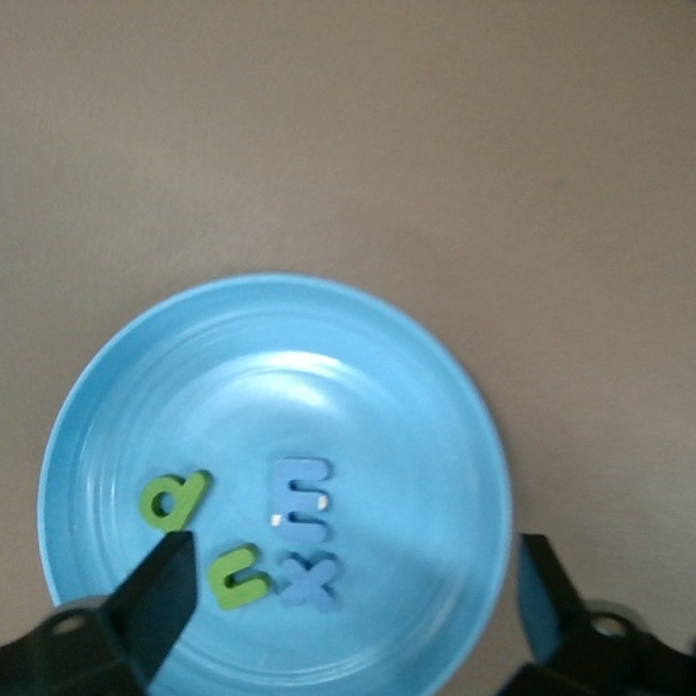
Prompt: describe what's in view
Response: A round blue plate sits on a plain brownish surface with four foam-like letter shapes on it, two green and two blue. Two dark gripper fingers show at the bottom left and bottom right of the frame.

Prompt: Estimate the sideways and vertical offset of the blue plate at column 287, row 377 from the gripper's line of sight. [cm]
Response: left 3.7 / up 4.3

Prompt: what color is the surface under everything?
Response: It's a brownish beige.

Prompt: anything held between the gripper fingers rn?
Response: No, nothing gripped

